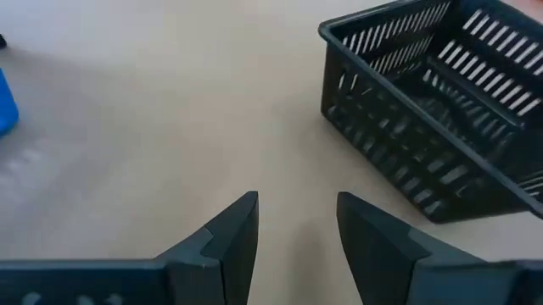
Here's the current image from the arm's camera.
**If arms enter from the left and right edges of the photo and the nearer arm always does the grasp, should the left arm take the black basket at pixel (433, 96)? Format: JSON**
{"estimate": "no"}

**In a per-half count of items, which half's total, right or left, does the black basket at pixel (433, 96) not add to? Format: JSON**
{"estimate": "left"}

